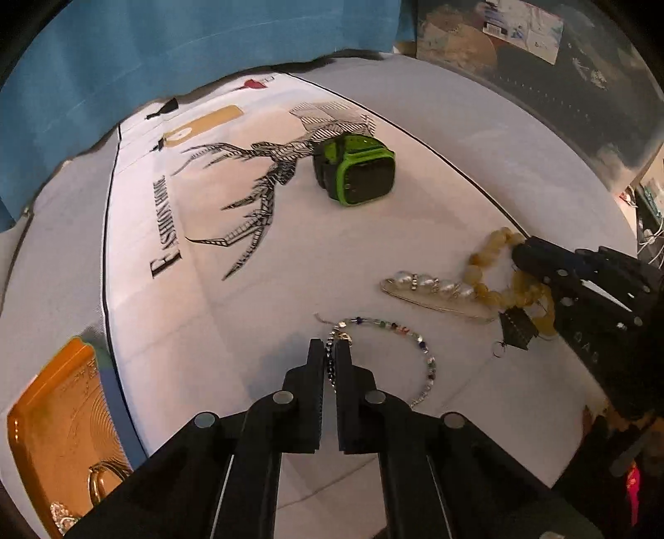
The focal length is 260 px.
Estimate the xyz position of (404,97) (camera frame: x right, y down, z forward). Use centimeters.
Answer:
(10.6, -26.1, 28.2)

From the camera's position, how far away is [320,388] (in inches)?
3.40

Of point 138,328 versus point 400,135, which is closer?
point 138,328

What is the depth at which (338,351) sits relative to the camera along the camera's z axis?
0.359 feet

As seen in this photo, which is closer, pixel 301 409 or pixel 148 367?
pixel 301 409

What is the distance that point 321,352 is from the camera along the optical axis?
10.9 cm

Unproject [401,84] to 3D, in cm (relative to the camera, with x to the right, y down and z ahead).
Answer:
(11.5, -31.9, 31.2)

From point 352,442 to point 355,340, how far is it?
71 mm

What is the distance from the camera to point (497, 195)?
0.187m

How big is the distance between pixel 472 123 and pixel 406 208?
0.732ft

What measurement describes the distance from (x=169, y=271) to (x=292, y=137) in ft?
0.558

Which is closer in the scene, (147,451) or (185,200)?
(147,451)

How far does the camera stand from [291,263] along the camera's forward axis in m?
0.154

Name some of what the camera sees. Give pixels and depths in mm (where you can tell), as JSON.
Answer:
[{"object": "printed cloth mat", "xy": [208, 315], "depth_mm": 138}, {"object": "orange tray", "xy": [54, 415]}, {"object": "clear storage bin", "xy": [540, 62]}, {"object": "pearl hair clip", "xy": [432, 286], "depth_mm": 143}, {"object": "blue curtain", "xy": [166, 42]}, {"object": "yellow bead bracelet", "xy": [486, 257]}]

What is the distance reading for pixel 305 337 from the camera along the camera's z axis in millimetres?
133

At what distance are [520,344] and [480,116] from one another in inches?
13.11

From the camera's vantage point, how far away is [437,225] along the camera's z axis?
168 mm

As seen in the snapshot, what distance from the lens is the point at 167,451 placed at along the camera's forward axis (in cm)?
4.8
